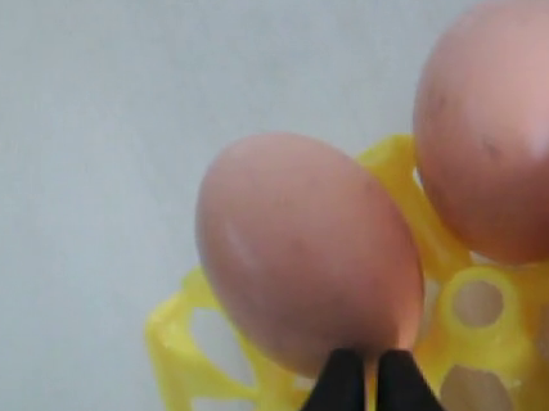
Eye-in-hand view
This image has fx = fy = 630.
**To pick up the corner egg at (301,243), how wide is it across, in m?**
0.039 m or so.

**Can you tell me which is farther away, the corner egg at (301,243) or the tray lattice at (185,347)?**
The tray lattice is more distant.

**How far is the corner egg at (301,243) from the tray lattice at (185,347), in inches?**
2.5 in or so.

